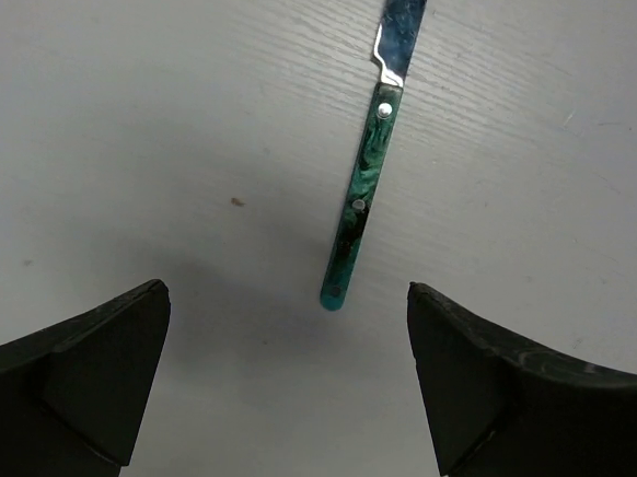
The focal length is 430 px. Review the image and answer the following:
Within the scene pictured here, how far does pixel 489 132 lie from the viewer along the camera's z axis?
20.9cm

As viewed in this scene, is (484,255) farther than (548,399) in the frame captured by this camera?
Yes

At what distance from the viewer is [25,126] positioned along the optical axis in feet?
0.677

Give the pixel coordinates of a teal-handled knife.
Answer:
[362,201]

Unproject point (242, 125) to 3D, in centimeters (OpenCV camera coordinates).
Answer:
(-3.7, -5.5, 20.7)

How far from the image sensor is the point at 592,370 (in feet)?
0.244

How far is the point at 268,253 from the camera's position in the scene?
0.224m

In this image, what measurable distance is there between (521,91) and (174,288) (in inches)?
7.84

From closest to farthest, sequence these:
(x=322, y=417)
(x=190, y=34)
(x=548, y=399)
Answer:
1. (x=548, y=399)
2. (x=190, y=34)
3. (x=322, y=417)

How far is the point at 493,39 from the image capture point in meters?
0.199

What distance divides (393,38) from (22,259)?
0.724 ft

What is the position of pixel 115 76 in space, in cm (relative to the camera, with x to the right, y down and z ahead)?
(-9.7, -7.8, 20.1)

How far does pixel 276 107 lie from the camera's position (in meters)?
0.205

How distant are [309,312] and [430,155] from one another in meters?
0.102

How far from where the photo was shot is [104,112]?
0.205m

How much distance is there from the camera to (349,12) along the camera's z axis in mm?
195

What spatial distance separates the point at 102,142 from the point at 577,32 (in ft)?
0.753

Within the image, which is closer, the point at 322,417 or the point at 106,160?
the point at 106,160
